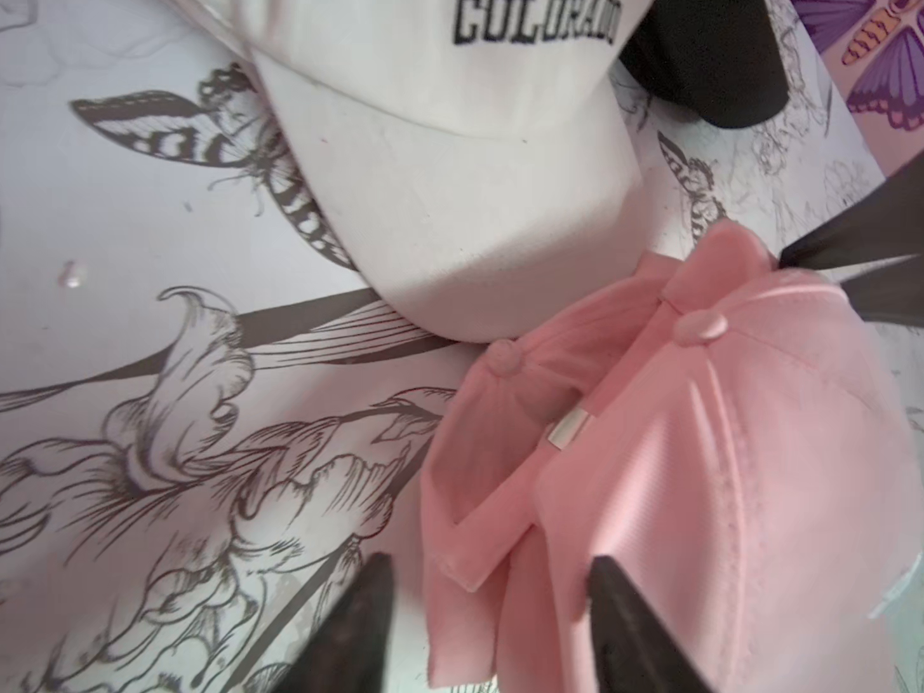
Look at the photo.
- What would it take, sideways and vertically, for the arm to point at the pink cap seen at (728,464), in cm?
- In its own frame, the gripper should go toward the pink cap seen at (728,464) by 5.6 centimeters to the right and 1.6 centimeters up.
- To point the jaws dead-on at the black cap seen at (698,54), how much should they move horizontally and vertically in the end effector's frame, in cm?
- In the gripper frame, pointing the fingers straight at the black cap seen at (698,54) calls for a shift of 12.8 centimeters to the right and 11.5 centimeters up.
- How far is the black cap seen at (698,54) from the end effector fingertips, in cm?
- The Euclidean distance from the gripper fingertips to the black cap seen at (698,54) is 30.2 centimeters.
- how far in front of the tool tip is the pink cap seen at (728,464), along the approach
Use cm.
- The forward distance from the fingertips along the approach axis to the pink cap seen at (728,464) is 1.6 centimeters.
